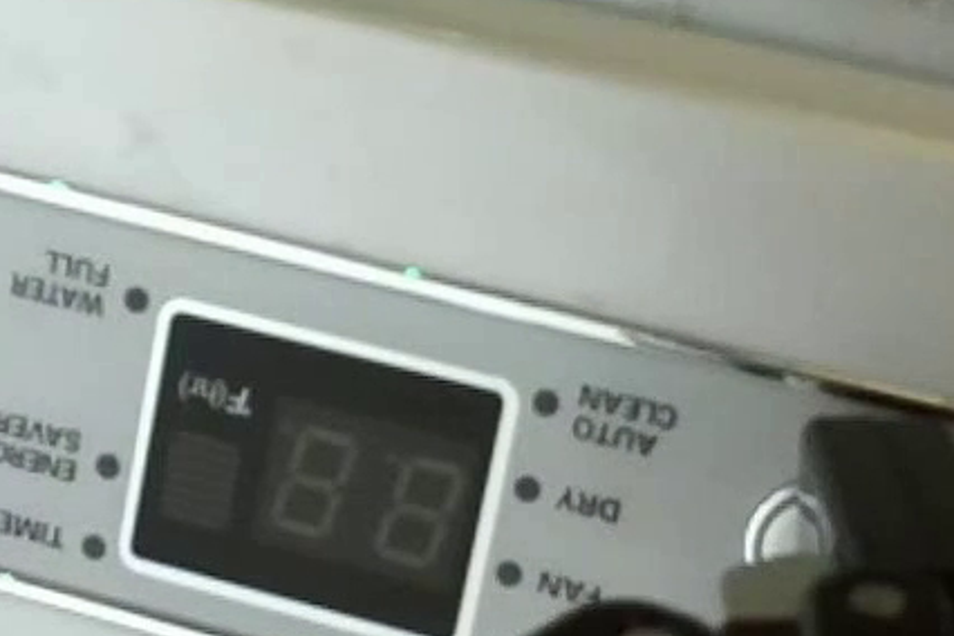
Measure the width of the display from the image. 0.041 metres
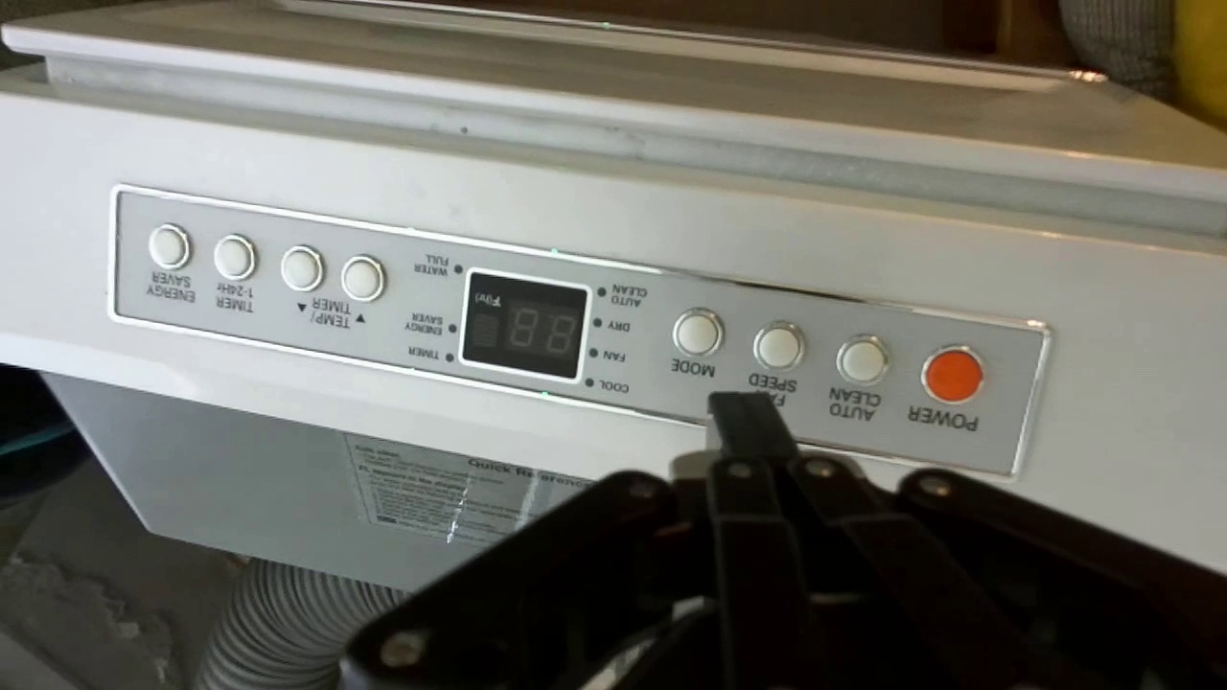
Measure the width of the orange button located at (952, 370) from the image. 0.017 metres
